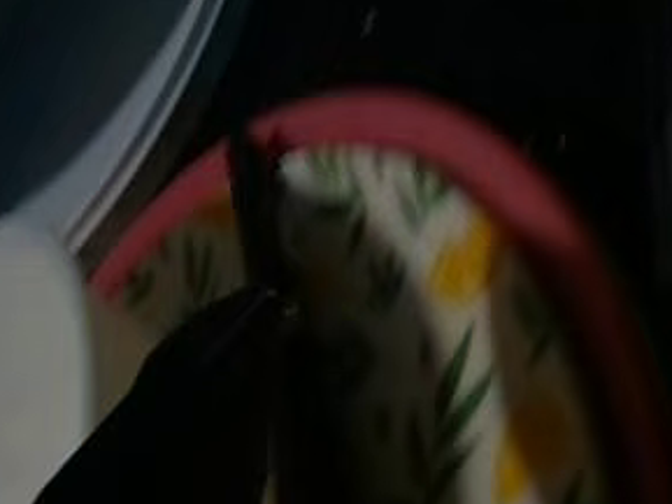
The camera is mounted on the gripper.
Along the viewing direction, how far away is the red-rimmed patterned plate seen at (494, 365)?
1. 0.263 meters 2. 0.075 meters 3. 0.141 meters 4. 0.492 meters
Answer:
3.
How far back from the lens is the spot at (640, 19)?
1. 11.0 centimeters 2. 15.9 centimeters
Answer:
2.
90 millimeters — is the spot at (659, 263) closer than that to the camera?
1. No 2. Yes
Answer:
1.
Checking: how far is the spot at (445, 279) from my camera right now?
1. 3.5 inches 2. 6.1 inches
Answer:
2.
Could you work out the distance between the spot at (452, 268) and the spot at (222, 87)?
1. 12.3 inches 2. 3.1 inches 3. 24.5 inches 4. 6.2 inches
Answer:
4.
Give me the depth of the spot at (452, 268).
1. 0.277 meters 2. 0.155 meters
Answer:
2.
